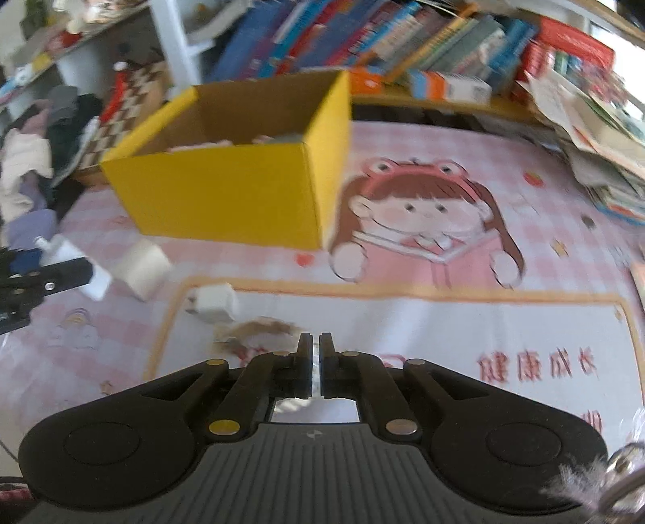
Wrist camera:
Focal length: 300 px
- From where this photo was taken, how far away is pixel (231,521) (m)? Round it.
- 0.03 metres
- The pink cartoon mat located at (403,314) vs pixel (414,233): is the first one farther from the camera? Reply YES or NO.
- NO
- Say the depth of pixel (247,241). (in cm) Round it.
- 31 centimetres
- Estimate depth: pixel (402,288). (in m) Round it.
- 0.26 metres
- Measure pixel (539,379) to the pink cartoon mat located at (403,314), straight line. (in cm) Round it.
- 14 centimetres
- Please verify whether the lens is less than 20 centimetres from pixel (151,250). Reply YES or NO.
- NO
